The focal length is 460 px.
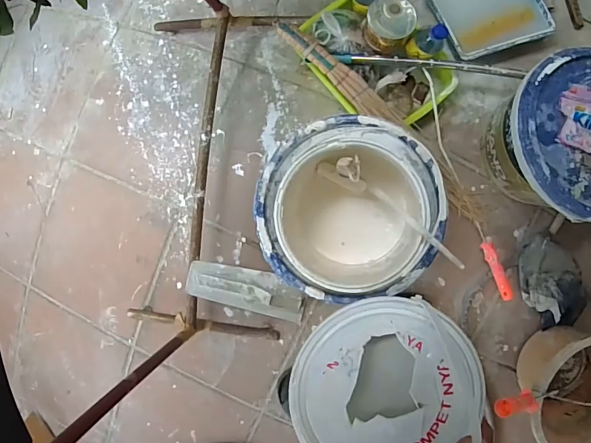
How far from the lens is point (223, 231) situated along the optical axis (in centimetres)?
111.8

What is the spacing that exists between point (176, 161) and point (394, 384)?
0.845 m

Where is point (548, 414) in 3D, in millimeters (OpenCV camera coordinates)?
(638, 465, 940)

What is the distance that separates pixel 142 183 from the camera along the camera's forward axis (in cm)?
112.3

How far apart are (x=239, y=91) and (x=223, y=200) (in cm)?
27.4

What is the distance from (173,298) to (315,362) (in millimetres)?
772

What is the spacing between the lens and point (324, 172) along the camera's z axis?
0.648 m

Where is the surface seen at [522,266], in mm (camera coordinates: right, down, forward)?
(537, 93, 987)

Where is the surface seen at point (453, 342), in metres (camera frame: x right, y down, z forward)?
(0.140, 0.104, 0.377)

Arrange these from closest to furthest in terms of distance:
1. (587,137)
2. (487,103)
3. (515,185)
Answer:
1. (587,137)
2. (515,185)
3. (487,103)

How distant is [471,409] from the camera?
35.8cm

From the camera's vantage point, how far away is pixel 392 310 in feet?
1.317

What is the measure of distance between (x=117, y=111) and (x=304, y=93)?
19.36 inches

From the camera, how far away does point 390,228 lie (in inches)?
27.44

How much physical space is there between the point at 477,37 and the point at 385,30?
10.36 inches

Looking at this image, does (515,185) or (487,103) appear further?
(487,103)

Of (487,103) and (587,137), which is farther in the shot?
(487,103)

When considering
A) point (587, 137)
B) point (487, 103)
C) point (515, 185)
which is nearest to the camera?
point (587, 137)

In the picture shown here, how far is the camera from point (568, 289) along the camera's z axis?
0.864 meters

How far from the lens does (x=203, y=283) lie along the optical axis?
3.358 ft

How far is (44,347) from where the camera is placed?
3.927 ft

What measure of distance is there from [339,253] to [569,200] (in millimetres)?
400
